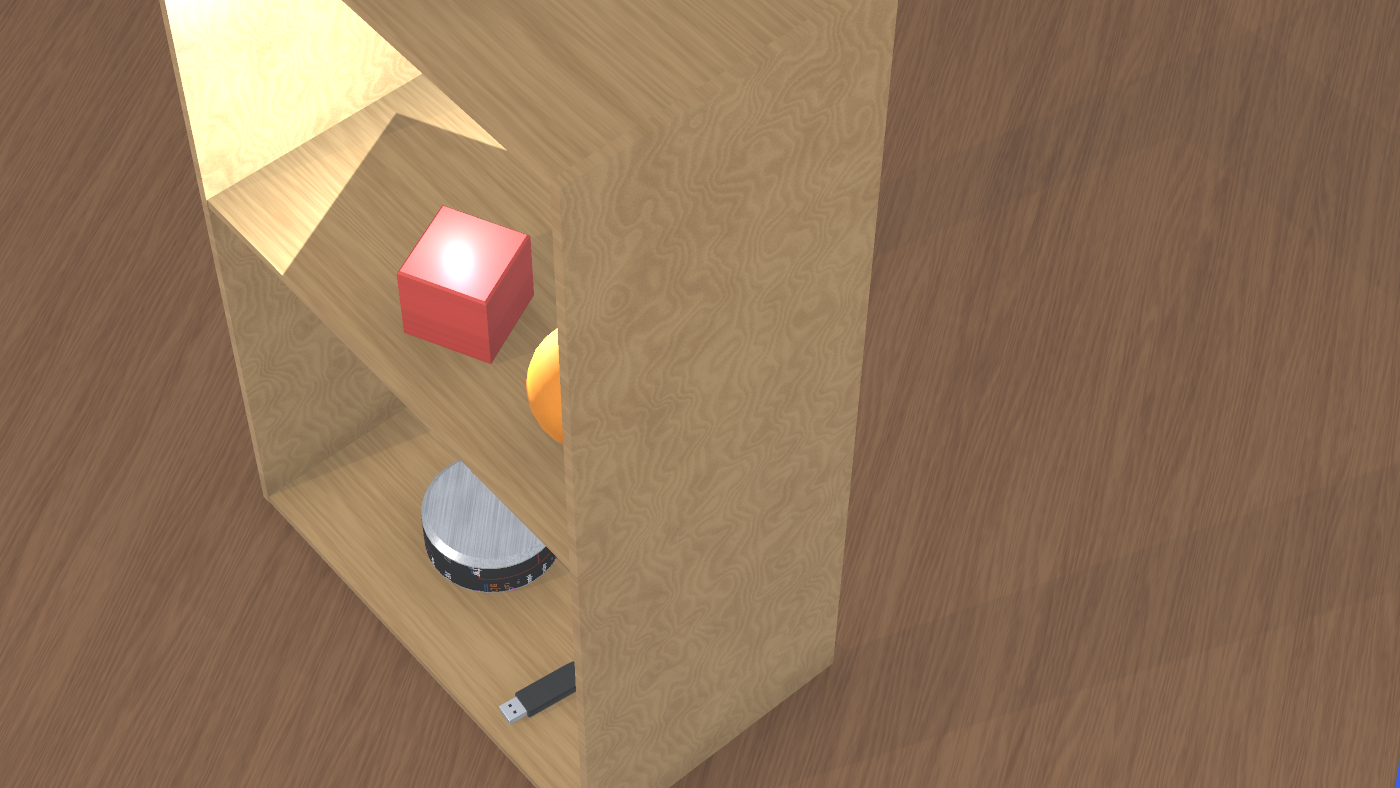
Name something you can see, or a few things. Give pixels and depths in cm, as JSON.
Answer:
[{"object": "can", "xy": [478, 535], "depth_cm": 157.5}, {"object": "plug", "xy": [541, 694], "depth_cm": 154.1}]

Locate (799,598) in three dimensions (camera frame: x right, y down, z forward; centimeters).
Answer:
(5.6, 11.4, 147.6)

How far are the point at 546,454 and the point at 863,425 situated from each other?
408mm

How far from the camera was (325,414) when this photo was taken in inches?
63.72

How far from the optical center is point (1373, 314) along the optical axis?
1738 mm

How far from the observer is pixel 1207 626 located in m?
1.590

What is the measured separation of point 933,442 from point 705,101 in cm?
62.5

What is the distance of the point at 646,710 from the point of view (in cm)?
142.9

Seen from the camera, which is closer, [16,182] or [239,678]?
[239,678]

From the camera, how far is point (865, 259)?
1270mm

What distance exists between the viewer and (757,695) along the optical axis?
59.98 inches

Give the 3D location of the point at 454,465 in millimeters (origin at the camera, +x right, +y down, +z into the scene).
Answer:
(-149, 44, 1606)

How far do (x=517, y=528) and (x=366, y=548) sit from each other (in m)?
0.101

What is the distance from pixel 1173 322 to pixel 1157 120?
0.594 ft

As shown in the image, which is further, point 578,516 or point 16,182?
point 16,182

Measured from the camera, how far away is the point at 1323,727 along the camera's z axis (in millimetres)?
1549

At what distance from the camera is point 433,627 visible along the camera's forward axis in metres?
1.577

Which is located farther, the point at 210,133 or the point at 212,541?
the point at 212,541
